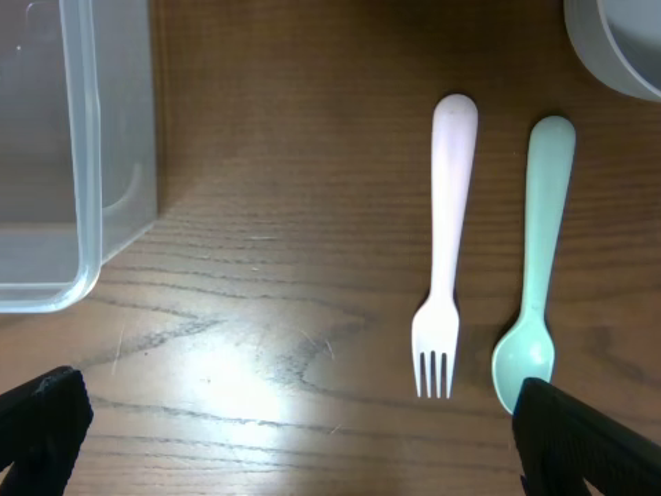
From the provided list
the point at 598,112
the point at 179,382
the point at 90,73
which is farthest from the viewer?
the point at 179,382

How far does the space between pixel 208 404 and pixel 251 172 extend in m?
0.14

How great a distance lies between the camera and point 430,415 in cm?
26.8

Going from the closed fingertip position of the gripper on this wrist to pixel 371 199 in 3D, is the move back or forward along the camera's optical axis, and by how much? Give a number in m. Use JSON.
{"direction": "forward", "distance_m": 0.145}

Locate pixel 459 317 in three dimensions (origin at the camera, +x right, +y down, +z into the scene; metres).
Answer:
(0.071, 0.039, 0.255)

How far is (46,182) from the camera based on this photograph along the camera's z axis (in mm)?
229

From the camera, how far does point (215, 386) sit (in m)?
0.26

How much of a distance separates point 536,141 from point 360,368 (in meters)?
0.15

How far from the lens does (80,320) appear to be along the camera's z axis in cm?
24.8

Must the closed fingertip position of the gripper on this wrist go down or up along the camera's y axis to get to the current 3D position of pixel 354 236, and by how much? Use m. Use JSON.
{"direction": "up", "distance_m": 0.041}

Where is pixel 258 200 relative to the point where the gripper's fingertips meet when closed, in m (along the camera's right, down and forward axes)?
(-0.031, -0.060, 0.143)

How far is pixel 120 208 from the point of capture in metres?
0.23

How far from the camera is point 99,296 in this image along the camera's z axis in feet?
0.81

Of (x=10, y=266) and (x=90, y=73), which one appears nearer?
(x=90, y=73)

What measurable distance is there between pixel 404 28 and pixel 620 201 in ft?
0.47

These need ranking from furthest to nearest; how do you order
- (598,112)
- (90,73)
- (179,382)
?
(179,382), (598,112), (90,73)

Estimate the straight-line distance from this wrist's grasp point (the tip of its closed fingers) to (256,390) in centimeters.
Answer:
17.7

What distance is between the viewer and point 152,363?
10.05 inches

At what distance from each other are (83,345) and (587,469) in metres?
0.26

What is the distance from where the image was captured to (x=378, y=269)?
9.76 inches

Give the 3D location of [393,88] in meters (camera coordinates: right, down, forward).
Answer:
(0.031, -0.080, 0.228)

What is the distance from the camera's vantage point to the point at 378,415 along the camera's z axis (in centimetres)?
26.7

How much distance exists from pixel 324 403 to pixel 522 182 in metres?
0.16

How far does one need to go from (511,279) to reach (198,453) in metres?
0.21

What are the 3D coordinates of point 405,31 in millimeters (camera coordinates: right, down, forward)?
(37, -107, 222)

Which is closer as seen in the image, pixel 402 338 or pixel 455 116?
pixel 455 116

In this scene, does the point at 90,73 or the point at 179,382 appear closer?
the point at 90,73
